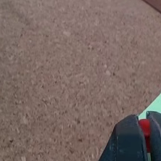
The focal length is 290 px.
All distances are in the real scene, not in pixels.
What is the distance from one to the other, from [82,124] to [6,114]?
4.3cm

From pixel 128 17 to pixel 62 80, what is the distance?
8.7 centimetres

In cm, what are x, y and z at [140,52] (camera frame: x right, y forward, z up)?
(4.2, 19.9, 1.9)

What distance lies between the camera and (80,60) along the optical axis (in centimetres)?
19.4

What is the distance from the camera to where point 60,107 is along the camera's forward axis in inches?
6.52

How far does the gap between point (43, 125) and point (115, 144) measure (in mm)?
87

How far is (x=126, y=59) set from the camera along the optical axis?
0.637 ft

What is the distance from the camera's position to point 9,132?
15.5 centimetres

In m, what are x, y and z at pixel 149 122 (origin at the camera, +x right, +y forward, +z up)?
(0.022, 0.090, -0.014)

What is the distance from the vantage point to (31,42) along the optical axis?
21.0 cm

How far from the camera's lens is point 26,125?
158mm

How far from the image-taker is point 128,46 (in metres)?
0.204

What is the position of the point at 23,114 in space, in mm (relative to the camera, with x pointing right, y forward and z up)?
(-31, 163, -19)

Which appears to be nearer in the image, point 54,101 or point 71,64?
point 54,101

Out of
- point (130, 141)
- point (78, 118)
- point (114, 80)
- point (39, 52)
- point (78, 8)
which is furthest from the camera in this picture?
point (78, 8)

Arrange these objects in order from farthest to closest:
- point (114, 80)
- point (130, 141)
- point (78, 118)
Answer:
point (114, 80), point (78, 118), point (130, 141)

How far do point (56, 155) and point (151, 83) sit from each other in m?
0.074

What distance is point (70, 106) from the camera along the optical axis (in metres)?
0.166

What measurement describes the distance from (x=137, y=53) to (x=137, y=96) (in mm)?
41

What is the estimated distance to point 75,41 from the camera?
0.210 meters

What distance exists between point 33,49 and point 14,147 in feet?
0.260

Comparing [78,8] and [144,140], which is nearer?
[144,140]

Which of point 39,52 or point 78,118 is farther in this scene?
point 39,52
